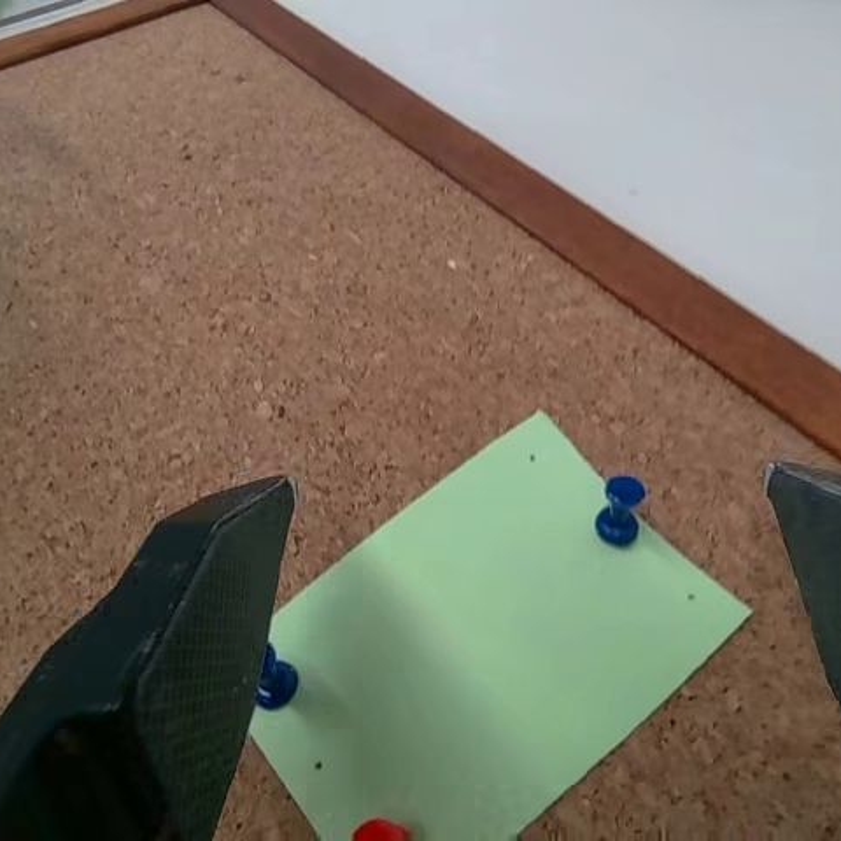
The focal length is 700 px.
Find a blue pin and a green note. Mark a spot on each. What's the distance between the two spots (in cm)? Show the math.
Blue pin: at (617, 526), depth ≈ 12.0 cm
Green note: at (484, 647), depth ≈ 11.1 cm
Offset in the image plane ≈ 2.9 cm
Depth offset = 12.0 - 11.1 = 0.9 cm
Straight-line distance = sqrt(offset in the image plane^2 + depth offset^2) = sqrt(2.9^2 + 0.9^2) = 3.0 cm
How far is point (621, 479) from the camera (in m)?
0.114
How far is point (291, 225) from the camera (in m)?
0.180
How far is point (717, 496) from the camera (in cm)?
12.6
